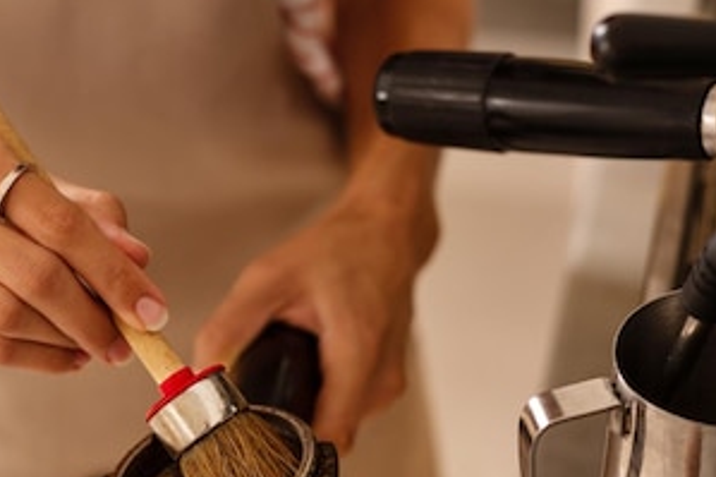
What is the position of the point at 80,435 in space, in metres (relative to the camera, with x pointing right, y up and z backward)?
(-0.17, -0.12, -1.08)

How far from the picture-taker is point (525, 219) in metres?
2.54

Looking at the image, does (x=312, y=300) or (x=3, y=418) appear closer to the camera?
(x=312, y=300)

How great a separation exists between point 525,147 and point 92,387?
48 cm

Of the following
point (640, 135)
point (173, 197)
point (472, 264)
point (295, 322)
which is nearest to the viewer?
point (640, 135)

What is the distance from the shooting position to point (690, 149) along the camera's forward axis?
64cm

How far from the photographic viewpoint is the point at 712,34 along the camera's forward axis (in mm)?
552

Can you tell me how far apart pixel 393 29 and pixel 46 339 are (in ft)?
1.33

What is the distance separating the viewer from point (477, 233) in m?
2.53

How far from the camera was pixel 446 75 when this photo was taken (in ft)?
2.16

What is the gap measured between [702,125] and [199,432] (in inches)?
8.6

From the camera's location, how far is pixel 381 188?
3.26 ft

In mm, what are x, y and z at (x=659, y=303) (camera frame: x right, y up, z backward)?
(112, -24, -672)

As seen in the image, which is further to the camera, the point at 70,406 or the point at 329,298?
the point at 70,406

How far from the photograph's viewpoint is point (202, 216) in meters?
1.06

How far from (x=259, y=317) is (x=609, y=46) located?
37 centimetres

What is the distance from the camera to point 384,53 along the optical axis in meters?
1.09

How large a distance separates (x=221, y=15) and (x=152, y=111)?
7 cm

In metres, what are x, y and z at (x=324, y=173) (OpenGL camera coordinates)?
(-0.02, 0.04, -1.11)

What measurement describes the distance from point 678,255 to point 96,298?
30 centimetres

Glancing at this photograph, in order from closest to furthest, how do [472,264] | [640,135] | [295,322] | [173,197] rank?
[640,135], [295,322], [173,197], [472,264]

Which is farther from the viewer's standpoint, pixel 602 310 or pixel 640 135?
pixel 602 310

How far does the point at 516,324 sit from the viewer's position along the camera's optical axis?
2.44m
